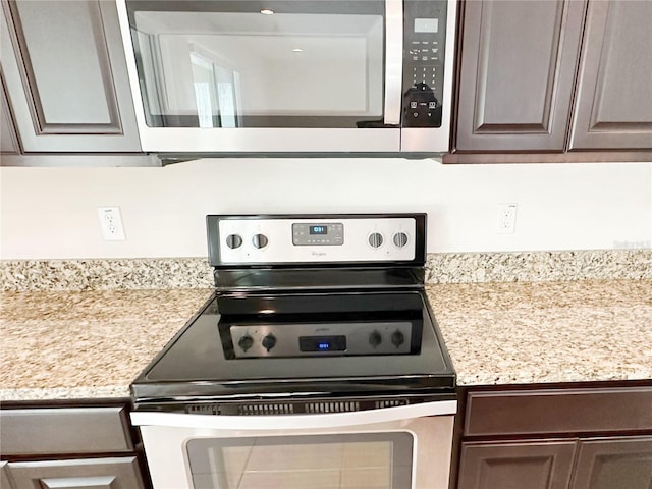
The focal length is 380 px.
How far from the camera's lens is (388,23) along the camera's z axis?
0.85m

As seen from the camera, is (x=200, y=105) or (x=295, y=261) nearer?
(x=200, y=105)

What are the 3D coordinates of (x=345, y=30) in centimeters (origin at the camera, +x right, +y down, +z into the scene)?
(4, -48, 86)

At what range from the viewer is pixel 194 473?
0.95 meters

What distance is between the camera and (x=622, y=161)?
1032 mm

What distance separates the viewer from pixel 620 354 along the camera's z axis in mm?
953

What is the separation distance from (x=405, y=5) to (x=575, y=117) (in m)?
0.52

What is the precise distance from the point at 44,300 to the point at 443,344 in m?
1.33

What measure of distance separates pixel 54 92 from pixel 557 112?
49.5 inches

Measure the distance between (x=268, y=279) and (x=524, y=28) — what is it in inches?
40.1

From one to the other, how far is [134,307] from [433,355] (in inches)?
37.5

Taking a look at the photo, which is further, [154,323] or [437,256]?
[437,256]

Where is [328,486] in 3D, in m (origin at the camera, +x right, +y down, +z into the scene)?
(0.01, 0.63, 1.00)

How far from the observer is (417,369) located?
0.91m

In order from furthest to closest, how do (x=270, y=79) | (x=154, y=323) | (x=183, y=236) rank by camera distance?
(x=183, y=236), (x=154, y=323), (x=270, y=79)

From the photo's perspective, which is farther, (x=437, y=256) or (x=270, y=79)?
(x=437, y=256)

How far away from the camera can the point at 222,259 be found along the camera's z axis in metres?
1.31

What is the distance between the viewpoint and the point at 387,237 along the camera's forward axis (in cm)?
131

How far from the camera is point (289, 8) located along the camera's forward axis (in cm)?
84

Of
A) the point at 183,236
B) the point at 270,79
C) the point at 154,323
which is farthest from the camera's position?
the point at 183,236

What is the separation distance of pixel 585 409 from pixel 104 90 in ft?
4.62

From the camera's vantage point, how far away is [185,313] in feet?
4.01

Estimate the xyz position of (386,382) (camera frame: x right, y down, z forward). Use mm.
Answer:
(140, 320, 884)
